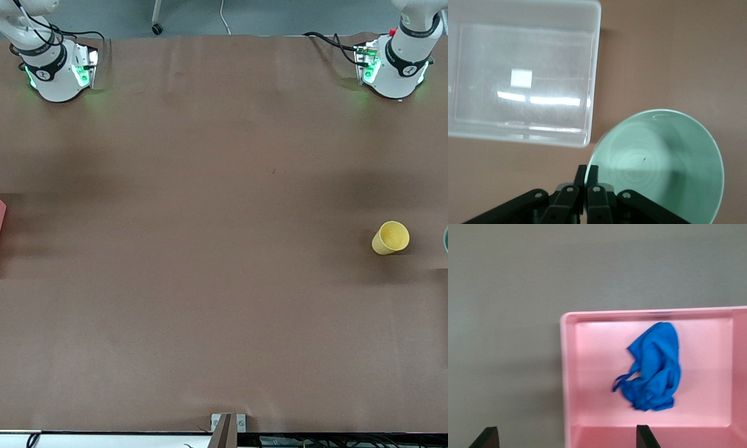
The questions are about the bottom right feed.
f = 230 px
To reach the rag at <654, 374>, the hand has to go right.
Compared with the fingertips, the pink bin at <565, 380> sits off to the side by 1.6 cm left.
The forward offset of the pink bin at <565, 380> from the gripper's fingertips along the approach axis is 21.5 cm.
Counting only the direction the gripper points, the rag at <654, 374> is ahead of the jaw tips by 25.3 cm.
